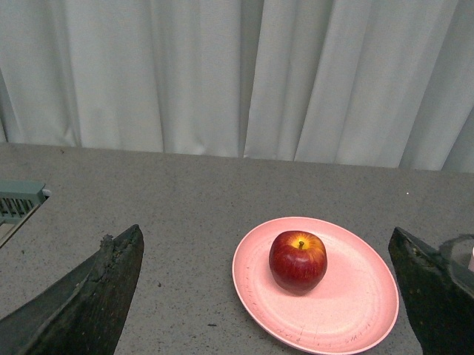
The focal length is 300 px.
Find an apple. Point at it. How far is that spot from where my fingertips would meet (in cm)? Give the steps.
Where the fingertips would meet: pixel (266, 235), depth ≈ 10.2 cm
Apple: pixel (297, 257), depth ≈ 37.5 cm
Ahead = object depth - fingertip depth = 37.5 - 10.2 = 27.3 cm
Right of the fingertips ≈ 6.7 cm
Down from the fingertips ≈ 7.6 cm
Distance = √(ahead² + right² + down²) = √(27.3² + 6.7² + 7.6²) = 29.1 cm
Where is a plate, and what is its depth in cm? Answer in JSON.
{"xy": [348, 313], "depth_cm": 38.5}
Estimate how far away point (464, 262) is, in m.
0.490
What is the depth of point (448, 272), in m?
0.075
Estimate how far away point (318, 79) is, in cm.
60.8
